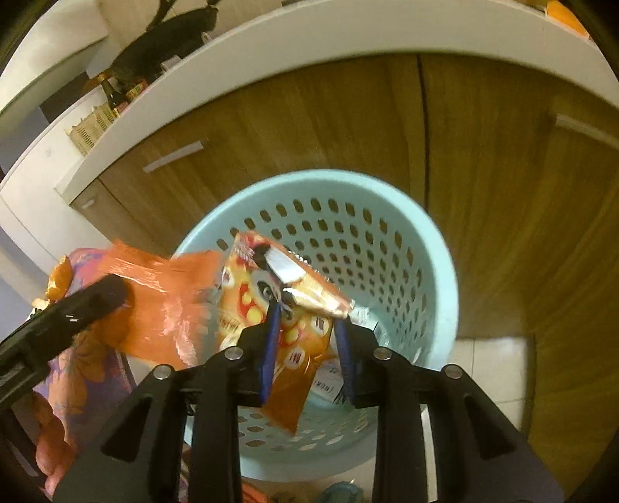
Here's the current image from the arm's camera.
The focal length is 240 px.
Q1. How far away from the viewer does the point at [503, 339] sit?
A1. 21.9 inches

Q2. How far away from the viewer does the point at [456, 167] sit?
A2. 7.5 inches

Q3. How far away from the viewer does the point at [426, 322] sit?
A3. 5.5 inches

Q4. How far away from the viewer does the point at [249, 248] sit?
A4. 5.1 inches

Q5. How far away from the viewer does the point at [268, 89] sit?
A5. 6.9 inches

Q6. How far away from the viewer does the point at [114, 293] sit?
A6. 3.8 inches

